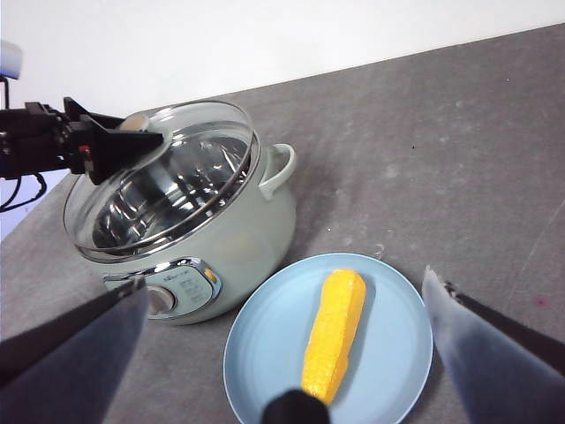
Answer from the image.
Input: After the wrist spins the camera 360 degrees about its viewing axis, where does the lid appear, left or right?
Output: Left
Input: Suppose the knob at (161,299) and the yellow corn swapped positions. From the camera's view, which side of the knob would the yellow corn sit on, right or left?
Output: Left
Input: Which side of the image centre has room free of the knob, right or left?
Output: Right
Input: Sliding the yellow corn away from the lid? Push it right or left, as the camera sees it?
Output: Right
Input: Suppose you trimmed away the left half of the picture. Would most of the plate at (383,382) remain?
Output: Yes
